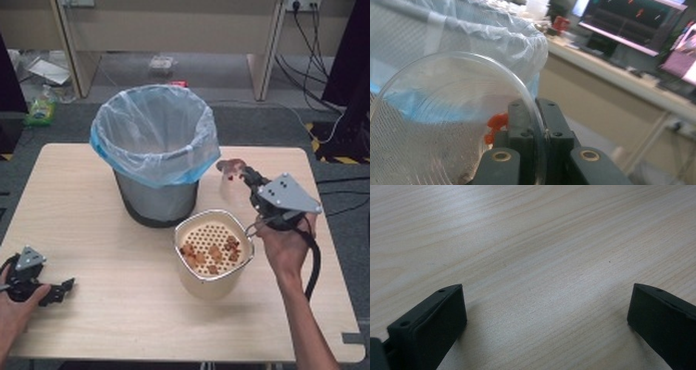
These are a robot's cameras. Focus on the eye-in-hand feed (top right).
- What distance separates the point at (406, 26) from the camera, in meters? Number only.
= 0.160
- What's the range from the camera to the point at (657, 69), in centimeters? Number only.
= 180.2
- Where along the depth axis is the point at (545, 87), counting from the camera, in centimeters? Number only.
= 162.7
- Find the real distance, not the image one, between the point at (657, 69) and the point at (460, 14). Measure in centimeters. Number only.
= 175.7
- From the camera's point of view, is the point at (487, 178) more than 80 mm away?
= no
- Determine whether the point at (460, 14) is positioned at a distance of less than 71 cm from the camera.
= yes
